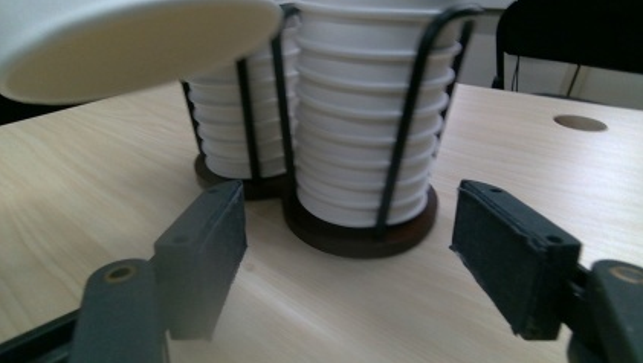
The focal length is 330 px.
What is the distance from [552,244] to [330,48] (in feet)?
0.399

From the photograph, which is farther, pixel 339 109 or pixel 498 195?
pixel 339 109

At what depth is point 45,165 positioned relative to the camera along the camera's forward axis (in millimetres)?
304

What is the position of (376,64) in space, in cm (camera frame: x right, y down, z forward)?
(2.5, -5.3, 15.0)

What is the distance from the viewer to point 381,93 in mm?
156

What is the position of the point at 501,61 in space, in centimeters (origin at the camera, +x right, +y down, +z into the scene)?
(55.6, -37.0, 101.7)

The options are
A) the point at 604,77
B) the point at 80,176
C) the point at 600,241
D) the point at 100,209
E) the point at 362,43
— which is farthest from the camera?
the point at 604,77

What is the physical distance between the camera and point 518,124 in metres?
0.369

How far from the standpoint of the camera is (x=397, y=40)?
14.4cm

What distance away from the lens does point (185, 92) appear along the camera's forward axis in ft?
0.823

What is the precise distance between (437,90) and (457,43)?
0.037 meters

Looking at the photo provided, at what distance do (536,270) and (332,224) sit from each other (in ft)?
0.462

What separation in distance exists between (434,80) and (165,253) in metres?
0.145

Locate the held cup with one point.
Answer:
(129, 44)

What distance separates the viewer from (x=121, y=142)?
344 millimetres

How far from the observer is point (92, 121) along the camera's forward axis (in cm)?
39.6

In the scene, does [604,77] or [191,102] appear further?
[604,77]

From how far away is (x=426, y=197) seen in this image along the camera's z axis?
0.227 metres
